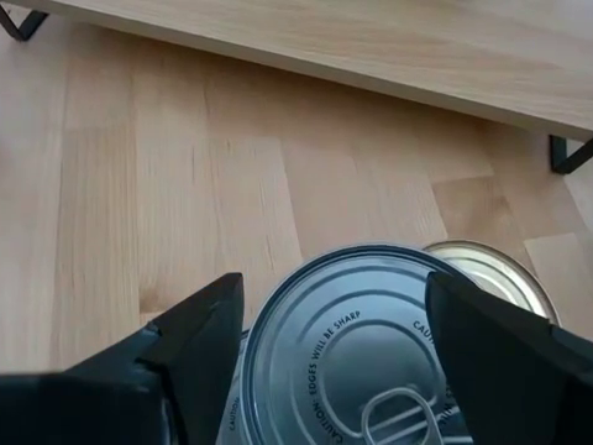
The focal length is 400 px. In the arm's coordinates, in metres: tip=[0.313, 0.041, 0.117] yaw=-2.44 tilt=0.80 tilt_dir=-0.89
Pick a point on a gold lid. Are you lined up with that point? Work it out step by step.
Gold lid: at (496, 278)
Where the gripper would land if it went straight down: (325, 313)
Error right in the image ≈ 0.090 m
Error up in the image ≈ 0.030 m
Image right, in the arm's axes = (cos(yaw), sin(yaw)) = (cos(-2.44), sin(-2.44)) = (-0.764, -0.645)
Image up, in the arm's axes = (-sin(yaw), cos(yaw)) = (0.645, -0.764)
Move = error right × image right + error up × image up = 0.090 × (-0.764, -0.645) + 0.030 × (0.645, -0.764) = (-0.049, -0.081) m
New position = tip + move = (0.313, 0.041) + (-0.049, -0.081) = (0.264, -0.040) m
Distance to move = √((-0.049)² + (-0.081)²) = 0.095 m
Lined up (within 0.02 m)? 0.095 ≥ 0.02, so no
